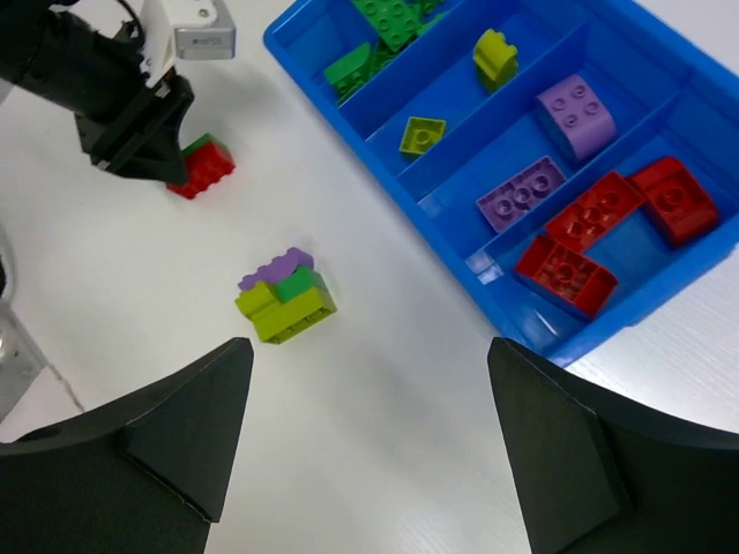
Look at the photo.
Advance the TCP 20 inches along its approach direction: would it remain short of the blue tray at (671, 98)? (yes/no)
no
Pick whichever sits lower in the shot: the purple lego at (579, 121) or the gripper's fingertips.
the gripper's fingertips
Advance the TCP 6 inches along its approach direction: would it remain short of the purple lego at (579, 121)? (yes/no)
yes
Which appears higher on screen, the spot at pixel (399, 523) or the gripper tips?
the gripper tips
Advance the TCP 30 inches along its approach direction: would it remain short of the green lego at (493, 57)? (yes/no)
no
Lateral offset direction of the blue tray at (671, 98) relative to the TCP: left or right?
right
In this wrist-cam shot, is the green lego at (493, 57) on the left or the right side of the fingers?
right
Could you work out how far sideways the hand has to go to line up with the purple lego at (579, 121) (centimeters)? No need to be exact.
right by 15 centimeters
